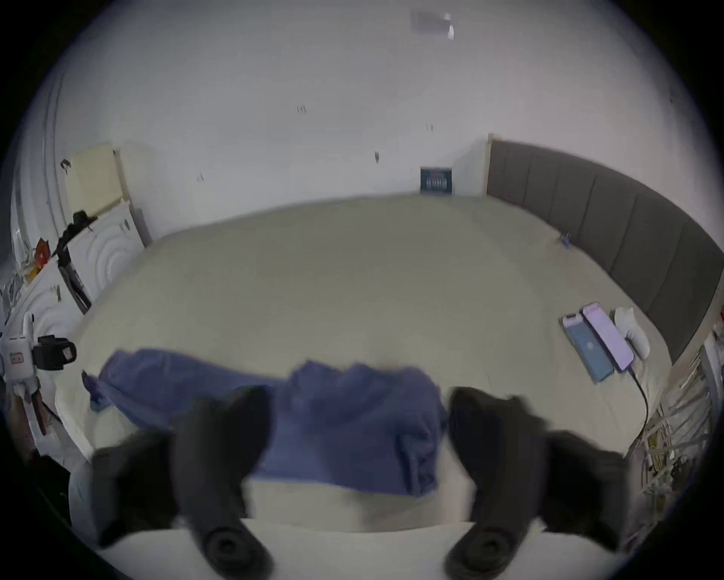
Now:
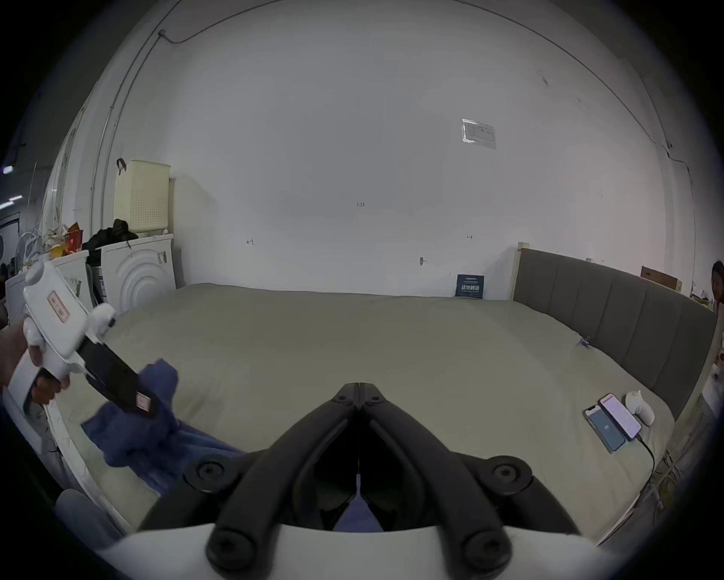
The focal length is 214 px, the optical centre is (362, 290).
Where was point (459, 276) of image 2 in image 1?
[423, 171]
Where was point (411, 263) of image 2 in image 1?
[366, 161]
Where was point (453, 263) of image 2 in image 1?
[414, 156]
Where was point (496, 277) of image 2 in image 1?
[466, 171]
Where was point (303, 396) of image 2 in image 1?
[230, 304]
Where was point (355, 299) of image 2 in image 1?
[308, 206]
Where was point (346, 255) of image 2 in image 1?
[295, 164]
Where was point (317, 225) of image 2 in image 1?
[260, 141]
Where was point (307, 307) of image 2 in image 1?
[258, 223]
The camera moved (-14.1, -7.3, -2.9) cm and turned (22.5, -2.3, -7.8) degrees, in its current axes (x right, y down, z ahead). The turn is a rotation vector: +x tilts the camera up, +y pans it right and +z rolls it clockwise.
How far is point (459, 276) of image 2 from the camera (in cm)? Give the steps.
Same point in image 1: (423, 171)
Lens distortion: too large to triangulate
Depth ~ 112.3 cm
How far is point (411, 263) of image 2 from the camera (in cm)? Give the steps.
Same point in image 1: (366, 161)
Lens distortion: too large to triangulate
Depth ~ 111.6 cm
